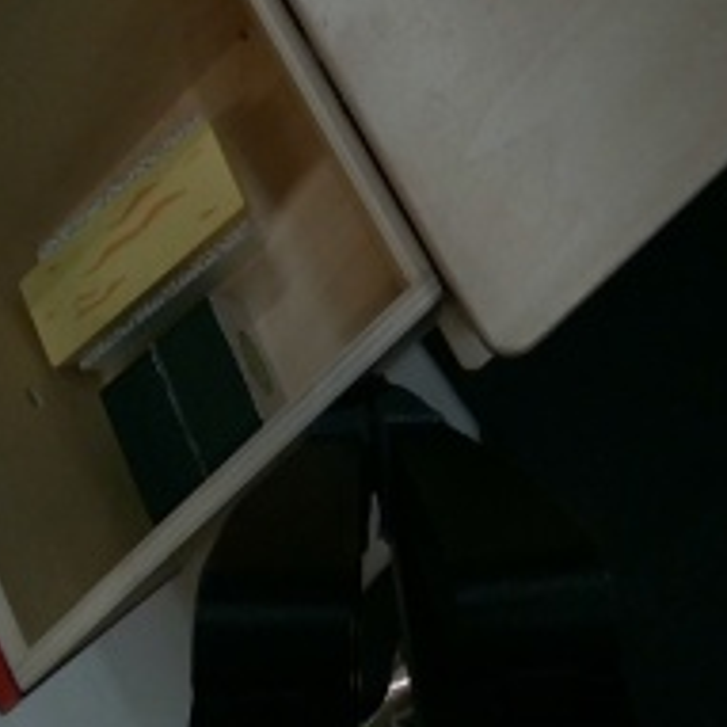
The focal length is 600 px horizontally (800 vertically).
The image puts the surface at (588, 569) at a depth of 7.5 centimeters.
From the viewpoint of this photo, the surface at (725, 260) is 21.1 centimeters away.
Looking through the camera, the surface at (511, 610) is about 7.2 centimeters away.
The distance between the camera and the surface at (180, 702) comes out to 21.0 centimeters.
